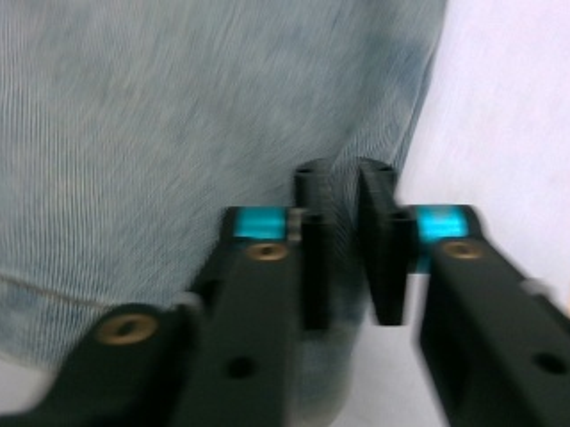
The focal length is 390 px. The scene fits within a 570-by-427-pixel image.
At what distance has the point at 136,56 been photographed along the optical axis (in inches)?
4.59

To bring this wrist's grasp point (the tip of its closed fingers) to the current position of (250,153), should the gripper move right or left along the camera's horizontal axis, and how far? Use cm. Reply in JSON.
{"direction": "left", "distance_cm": 2.6}

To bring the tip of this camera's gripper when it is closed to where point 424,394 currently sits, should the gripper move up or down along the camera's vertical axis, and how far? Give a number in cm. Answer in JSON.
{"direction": "down", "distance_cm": 4.5}

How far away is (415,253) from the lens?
0.272ft

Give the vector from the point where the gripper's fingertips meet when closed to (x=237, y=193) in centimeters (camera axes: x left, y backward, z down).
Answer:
(3.0, -0.3, -1.2)

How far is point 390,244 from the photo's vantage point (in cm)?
8.3

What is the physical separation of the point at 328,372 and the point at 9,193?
0.10 m

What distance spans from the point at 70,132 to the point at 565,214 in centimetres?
16.0

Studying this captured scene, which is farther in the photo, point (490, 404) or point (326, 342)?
point (326, 342)

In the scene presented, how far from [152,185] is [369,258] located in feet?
0.21

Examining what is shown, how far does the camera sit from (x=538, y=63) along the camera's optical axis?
14.9 cm

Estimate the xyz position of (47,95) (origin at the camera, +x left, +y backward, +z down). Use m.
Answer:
(0.067, -0.113, -0.033)

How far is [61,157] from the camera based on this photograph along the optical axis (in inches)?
4.35

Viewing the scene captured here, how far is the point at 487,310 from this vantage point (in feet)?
0.19

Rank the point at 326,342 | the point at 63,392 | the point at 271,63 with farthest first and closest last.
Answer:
1. the point at 271,63
2. the point at 326,342
3. the point at 63,392

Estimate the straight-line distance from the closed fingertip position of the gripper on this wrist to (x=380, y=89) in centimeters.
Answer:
4.9

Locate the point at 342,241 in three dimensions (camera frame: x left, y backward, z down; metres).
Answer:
(-0.016, -0.108, 0.008)

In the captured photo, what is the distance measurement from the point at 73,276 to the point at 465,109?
0.461 ft

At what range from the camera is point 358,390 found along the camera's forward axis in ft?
0.34

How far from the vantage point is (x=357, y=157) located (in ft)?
0.37

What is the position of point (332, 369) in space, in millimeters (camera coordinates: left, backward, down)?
(-12, -100, 40)

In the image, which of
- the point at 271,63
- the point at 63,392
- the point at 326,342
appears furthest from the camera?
the point at 271,63

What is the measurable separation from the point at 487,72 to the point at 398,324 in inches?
4.48

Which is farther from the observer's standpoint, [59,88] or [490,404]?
[59,88]

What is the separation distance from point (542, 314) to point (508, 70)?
128mm

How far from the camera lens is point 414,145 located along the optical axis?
136 millimetres

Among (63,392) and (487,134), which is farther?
(487,134)
